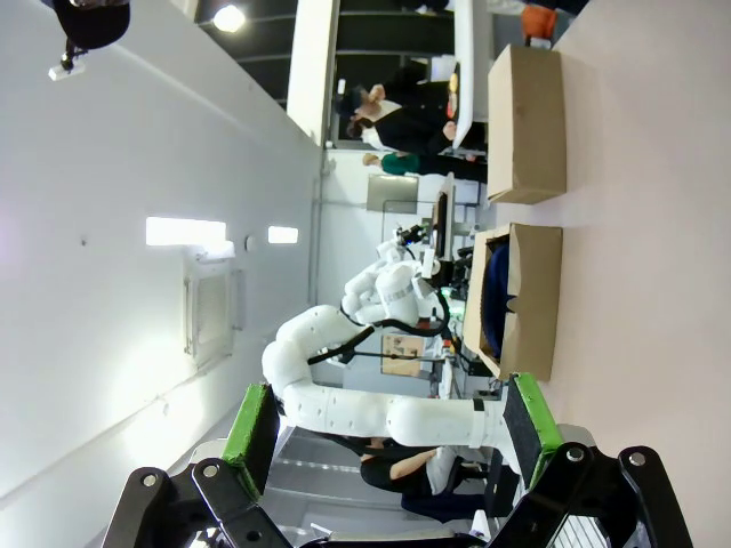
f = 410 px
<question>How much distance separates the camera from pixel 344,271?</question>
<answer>5.372 meters</answer>
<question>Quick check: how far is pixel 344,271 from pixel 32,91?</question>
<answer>4.394 meters</answer>
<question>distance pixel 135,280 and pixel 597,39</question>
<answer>2.237 meters</answer>
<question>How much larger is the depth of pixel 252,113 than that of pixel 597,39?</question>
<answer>3.017 meters</answer>
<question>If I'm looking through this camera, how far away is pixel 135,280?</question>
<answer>2.011 meters</answer>
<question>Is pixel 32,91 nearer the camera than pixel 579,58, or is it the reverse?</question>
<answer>pixel 579,58</answer>
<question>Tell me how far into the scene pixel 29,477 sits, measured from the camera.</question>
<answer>1.165 meters</answer>
